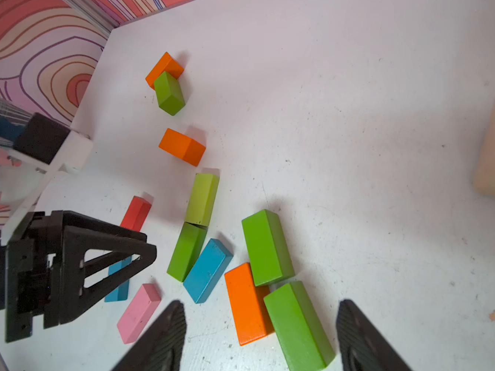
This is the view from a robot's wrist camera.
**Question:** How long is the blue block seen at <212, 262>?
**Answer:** About 6.4 centimetres, I think.

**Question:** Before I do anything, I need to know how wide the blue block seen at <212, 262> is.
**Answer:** I'd say 3.3 centimetres.

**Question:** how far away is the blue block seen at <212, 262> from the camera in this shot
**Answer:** Depth: 27.6 centimetres.

